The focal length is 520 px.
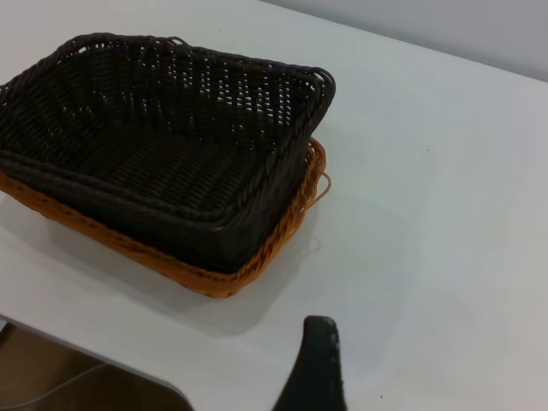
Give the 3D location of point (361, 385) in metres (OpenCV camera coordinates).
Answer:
(0.080, 0.153, 0.457)

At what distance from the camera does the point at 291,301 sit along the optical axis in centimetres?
49.7

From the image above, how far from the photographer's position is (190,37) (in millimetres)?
704

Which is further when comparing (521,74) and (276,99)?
(521,74)

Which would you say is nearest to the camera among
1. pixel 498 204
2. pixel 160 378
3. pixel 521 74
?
pixel 160 378

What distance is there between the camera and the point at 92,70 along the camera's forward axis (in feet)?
1.86

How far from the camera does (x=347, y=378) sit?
0.46 metres

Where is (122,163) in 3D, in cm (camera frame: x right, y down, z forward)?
(-15.9, -5.1, 56.7)

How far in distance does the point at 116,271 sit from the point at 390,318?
0.874ft

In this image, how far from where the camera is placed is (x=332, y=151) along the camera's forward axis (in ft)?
1.97

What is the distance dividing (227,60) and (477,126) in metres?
0.32

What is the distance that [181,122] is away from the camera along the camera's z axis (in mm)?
583

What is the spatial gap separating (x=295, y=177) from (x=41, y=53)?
0.42 meters

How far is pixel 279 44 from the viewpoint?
703 mm

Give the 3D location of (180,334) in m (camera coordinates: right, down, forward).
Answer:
(-0.081, 0.113, 0.475)

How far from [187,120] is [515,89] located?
16.68 inches

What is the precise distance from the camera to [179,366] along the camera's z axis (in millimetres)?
459

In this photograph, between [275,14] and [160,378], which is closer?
[160,378]

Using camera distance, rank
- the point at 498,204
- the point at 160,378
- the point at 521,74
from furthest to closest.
1. the point at 521,74
2. the point at 498,204
3. the point at 160,378

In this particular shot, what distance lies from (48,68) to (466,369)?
0.49m

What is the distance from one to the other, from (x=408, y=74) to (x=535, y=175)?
0.20 meters

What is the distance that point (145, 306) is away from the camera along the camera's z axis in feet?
1.60
